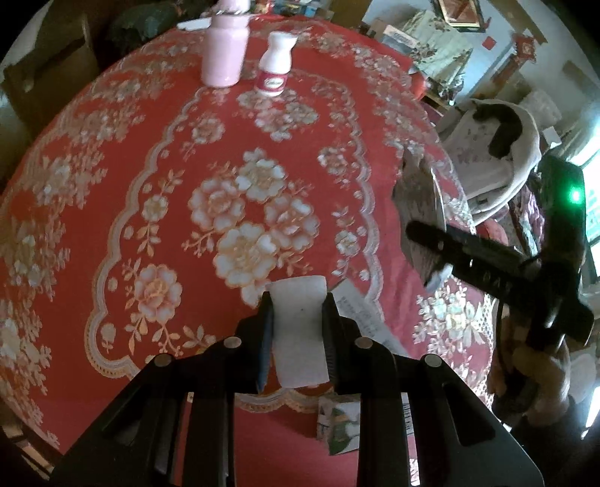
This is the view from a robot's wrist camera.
Q1. In three-dimensional space, how far apart are the pink bottle at pixel 225,53 and the soft white wad at pixel 298,330? I need it in cm.
A1. 36.6

Q2. Taking depth into account, what's the distance between the surface at 392,238 and the surface at 158,206? I need it in cm.
A2. 26.1

Q3. How far is the pink bottle at pixel 225,53 from me, looking through this camera? I need it in cm.
A3. 24.0

Q4. Check which of the soft white wad at pixel 298,330 and the surface at 392,238 is farther from the camera.
A4. surface at 392,238

Q5. From this vantage point, how far off is the surface at 260,378? I need it in cm.
A5. 6.7

Q6. The surface at 341,324: less than 4 centimetres from camera? Return a boolean.
A6. false

